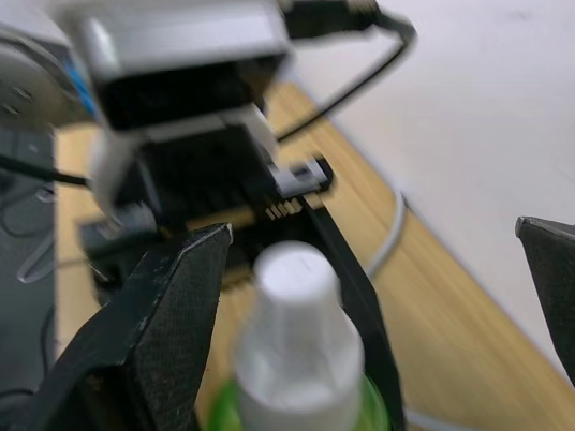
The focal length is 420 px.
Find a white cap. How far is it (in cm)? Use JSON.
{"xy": [300, 352], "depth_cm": 8.2}
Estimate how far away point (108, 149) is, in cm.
12.8
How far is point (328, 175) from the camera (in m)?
0.146
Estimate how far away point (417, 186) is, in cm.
38.7
